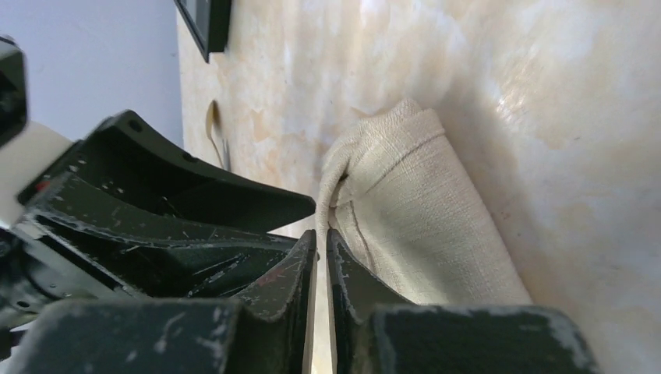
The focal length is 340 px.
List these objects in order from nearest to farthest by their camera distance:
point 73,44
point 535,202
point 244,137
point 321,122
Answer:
point 535,202, point 321,122, point 244,137, point 73,44

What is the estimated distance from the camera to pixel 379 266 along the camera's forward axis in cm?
16.4

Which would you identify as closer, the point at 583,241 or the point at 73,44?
the point at 583,241

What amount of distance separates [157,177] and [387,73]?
137 mm

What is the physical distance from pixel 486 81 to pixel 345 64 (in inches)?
3.30

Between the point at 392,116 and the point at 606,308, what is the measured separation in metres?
0.093

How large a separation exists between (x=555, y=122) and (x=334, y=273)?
8.0cm

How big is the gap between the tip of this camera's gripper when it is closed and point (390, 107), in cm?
6.7

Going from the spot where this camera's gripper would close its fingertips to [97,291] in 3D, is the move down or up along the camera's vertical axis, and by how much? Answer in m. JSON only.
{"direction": "down", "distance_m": 0.029}

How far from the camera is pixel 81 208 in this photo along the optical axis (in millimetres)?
136

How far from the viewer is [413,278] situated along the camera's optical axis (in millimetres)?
144

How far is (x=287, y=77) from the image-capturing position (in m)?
0.237

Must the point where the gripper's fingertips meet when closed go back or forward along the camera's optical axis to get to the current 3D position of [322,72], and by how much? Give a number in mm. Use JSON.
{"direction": "forward", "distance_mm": 51}

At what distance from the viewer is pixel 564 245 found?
0.339 feet

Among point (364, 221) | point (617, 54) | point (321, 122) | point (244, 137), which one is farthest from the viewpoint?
point (244, 137)

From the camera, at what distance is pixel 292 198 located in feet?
0.662

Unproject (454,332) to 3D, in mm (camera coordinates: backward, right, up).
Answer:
(-32, 12, -14)

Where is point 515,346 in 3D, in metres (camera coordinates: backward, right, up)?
(-0.031, 0.017, -0.015)

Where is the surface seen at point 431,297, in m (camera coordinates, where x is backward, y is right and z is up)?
(-0.138, 0.041, -0.044)

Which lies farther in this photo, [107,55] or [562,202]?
[107,55]

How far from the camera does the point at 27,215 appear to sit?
12.7 centimetres

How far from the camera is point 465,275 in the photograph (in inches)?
4.78

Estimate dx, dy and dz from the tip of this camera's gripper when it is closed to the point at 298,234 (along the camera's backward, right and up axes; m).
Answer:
(-0.122, -0.022, -0.015)

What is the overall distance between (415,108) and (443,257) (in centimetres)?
5.9

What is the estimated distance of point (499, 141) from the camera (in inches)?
4.56

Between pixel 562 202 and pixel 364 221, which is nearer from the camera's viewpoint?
pixel 562 202

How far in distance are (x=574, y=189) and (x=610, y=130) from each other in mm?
19
